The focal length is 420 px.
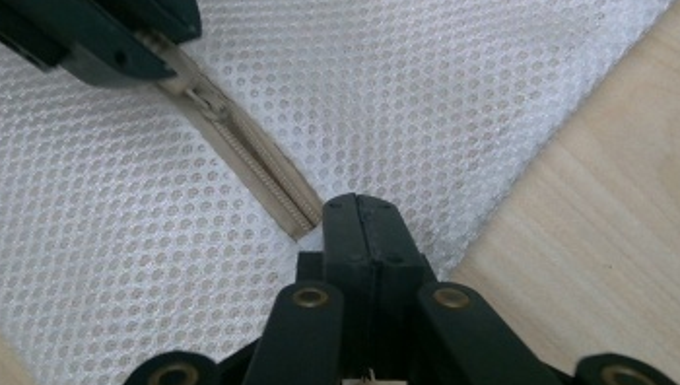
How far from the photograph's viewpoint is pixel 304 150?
11.9 cm

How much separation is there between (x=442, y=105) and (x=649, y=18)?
6.6cm

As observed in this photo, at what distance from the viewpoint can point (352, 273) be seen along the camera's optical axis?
0.235ft

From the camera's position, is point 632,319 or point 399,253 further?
point 632,319

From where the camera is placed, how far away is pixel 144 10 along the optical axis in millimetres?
93

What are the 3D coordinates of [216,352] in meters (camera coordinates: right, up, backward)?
(-0.031, -0.040, -0.104)

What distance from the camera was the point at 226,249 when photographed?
0.113 meters

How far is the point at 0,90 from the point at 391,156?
0.120m

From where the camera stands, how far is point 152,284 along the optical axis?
0.362ft

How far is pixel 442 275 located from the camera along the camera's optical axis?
0.111 meters

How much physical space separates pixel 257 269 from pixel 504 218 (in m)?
0.068

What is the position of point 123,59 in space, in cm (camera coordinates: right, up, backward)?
(-4.5, 2.8, -8.6)

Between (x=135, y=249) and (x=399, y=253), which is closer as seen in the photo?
(x=399, y=253)

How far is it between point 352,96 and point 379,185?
27mm

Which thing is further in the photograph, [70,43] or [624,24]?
[624,24]

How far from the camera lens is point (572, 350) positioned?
0.109m

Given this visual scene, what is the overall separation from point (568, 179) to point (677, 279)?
3.7cm

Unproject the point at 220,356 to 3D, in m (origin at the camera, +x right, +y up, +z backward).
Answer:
(-0.029, -0.040, -0.100)

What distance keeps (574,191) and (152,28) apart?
11.6 cm

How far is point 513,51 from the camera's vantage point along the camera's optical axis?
0.126 m

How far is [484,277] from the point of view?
0.371ft
